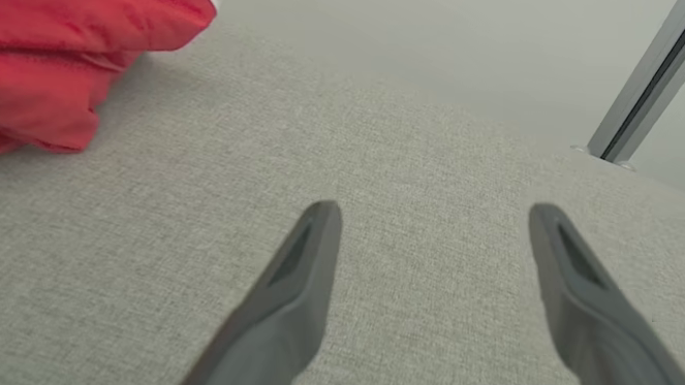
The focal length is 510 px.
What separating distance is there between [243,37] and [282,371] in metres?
0.370

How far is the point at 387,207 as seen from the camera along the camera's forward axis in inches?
10.83

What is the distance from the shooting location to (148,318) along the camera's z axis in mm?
204

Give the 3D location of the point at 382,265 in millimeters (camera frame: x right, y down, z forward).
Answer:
(19, 34, 241)

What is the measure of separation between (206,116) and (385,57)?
1.492ft

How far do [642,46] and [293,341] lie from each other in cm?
69.2

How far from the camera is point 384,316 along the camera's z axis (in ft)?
0.718

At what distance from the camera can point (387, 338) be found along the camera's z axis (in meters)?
0.211

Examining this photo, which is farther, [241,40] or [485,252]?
[241,40]

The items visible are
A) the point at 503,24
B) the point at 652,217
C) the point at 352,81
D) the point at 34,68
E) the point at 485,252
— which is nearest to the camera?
the point at 34,68

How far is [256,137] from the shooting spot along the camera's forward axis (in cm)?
30.2

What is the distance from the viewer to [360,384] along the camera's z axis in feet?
0.636

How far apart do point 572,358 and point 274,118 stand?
0.882ft

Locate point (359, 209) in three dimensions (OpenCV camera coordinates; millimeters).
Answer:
(9, 8, 269)

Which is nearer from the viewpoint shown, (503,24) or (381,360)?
(381,360)

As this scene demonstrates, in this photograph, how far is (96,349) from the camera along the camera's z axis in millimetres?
192

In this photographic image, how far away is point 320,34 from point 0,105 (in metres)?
0.547

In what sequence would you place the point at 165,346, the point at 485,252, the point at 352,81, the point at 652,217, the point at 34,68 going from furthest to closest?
1. the point at 352,81
2. the point at 652,217
3. the point at 485,252
4. the point at 34,68
5. the point at 165,346

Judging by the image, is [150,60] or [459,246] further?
[150,60]

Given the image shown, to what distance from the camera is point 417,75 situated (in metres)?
0.716

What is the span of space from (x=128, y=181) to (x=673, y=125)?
0.699m

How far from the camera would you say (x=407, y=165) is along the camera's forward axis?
1.024 ft

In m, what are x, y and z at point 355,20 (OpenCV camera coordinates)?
(0.019, -0.236, 0.699)
